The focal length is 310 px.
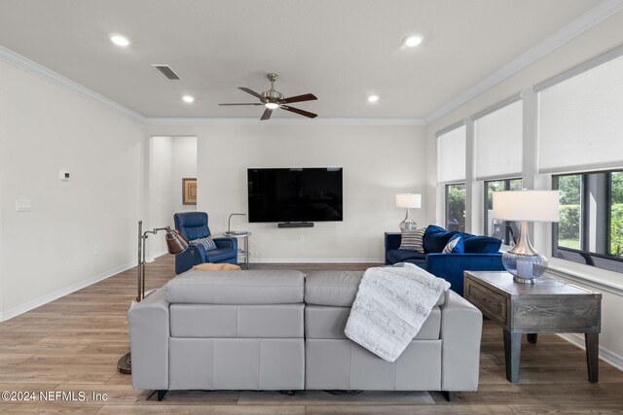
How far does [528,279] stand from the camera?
7.68 ft

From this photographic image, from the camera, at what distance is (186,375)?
1.77m

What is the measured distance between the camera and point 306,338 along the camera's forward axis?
1787 mm

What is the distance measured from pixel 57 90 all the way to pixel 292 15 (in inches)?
127

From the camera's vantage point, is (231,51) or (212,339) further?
(231,51)

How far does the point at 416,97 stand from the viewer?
4.52 m

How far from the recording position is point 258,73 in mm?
3611

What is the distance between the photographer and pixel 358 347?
1757mm

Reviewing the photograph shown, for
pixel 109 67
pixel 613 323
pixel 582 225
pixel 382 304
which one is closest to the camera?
pixel 382 304

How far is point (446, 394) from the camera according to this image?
6.18 ft

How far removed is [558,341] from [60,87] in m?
6.01

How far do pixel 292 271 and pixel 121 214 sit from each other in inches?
171

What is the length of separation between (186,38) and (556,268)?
4.01m

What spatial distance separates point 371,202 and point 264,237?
6.90 ft

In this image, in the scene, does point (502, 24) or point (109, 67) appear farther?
point (109, 67)

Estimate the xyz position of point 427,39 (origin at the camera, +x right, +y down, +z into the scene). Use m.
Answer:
(1.08, -1.57, 2.86)

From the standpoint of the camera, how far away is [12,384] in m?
2.05

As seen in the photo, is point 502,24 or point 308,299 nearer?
point 308,299

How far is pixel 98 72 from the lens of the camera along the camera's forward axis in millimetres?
3615

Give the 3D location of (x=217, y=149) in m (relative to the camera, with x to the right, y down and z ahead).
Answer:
(-1.74, -1.08, 5.69)

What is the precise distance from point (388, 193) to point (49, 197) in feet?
16.5

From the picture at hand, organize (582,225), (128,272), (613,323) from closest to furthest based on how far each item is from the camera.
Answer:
(613,323) → (582,225) → (128,272)

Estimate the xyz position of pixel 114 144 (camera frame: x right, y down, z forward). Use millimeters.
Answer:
(-3116, -1000, 4867)
